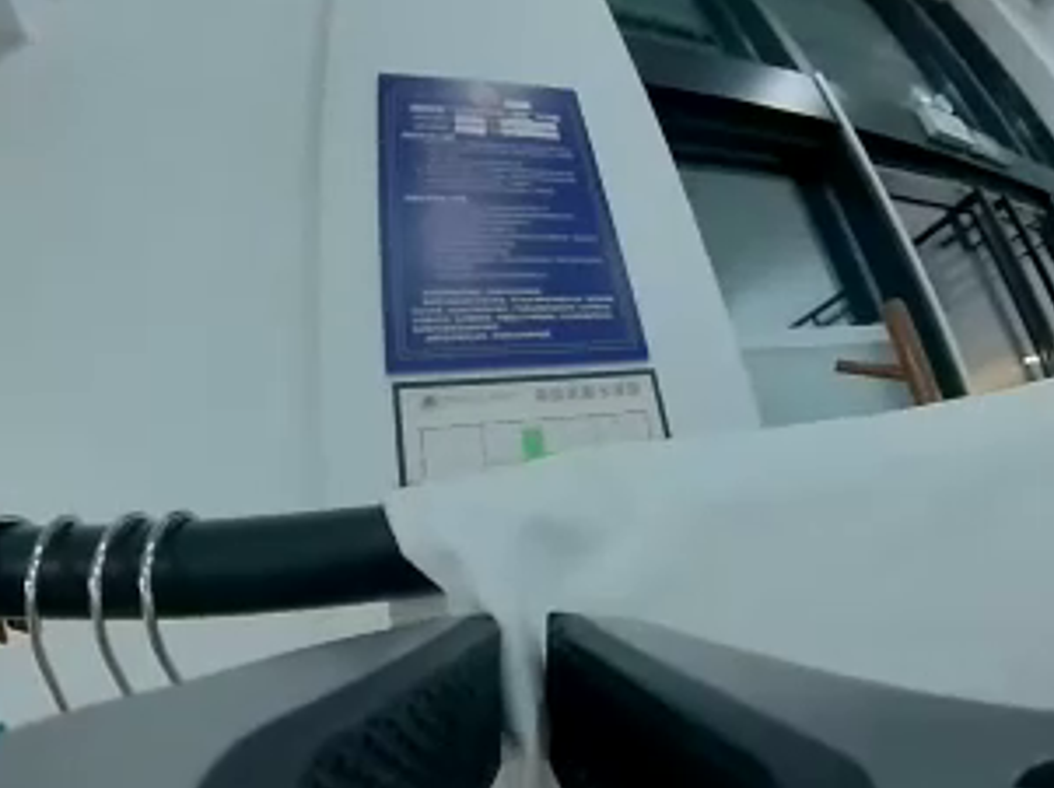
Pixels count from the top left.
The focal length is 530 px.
How wide is the blue notice, so I know how far to open the claw?
approximately 0.282 m
At what distance from the camera does the blue notice appear?
approximately 0.611 m
